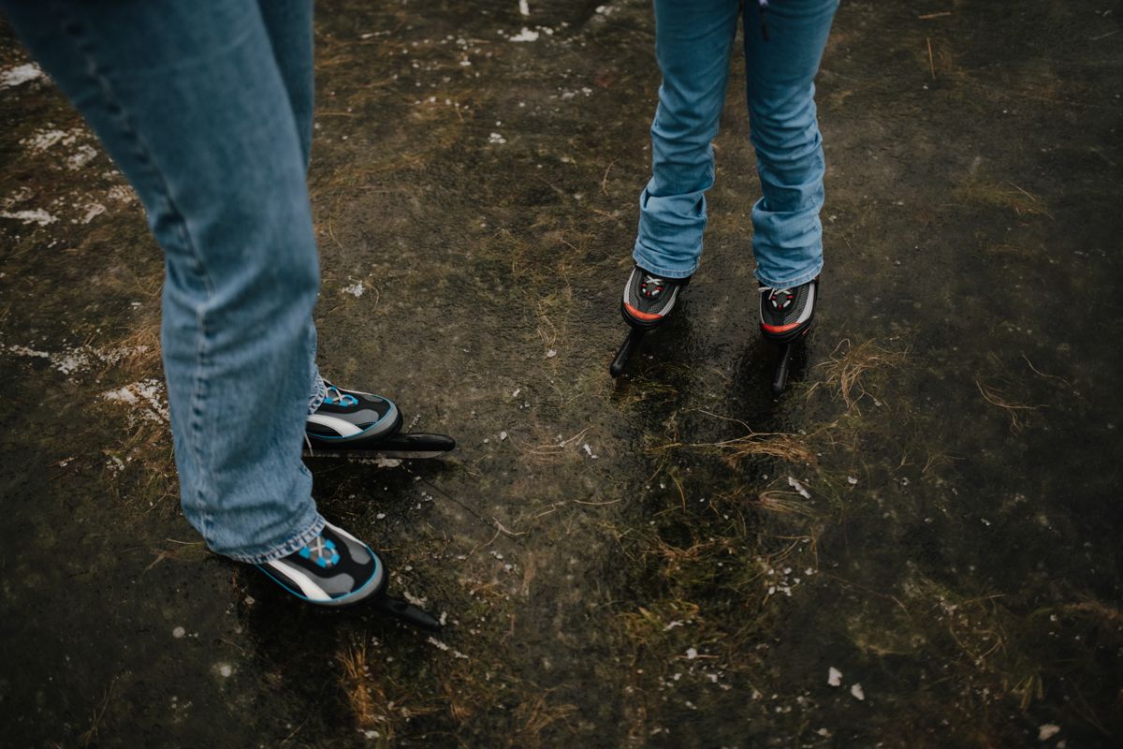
How wide is the ice skate with teal trim at <342, 575>, for grasping purposes in feet?

0.3 ft

What's the length of the vector from the ice skate with teal trim at <342, 575> to the skate blade at <389, 448> in feet?

1.0 ft

Compute the depth of the ice skate with teal trim at <342, 575> in camera coordinates. Use feet.

4.5 ft

